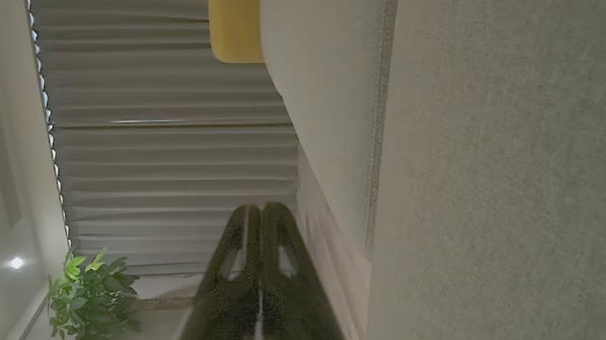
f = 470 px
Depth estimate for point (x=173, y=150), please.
Around 388.1 centimetres

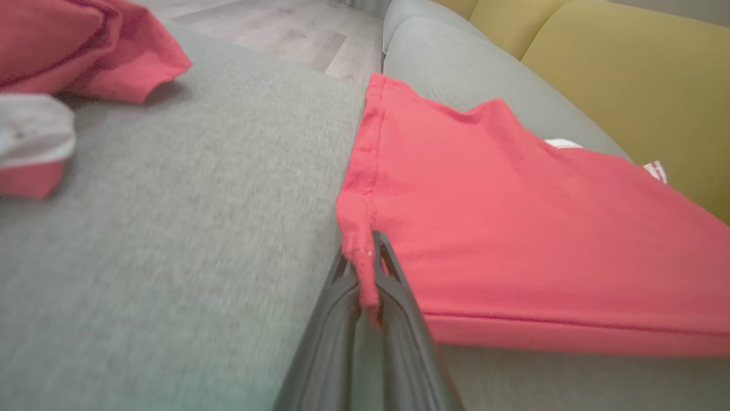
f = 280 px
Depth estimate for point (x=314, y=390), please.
Around 5.3 centimetres

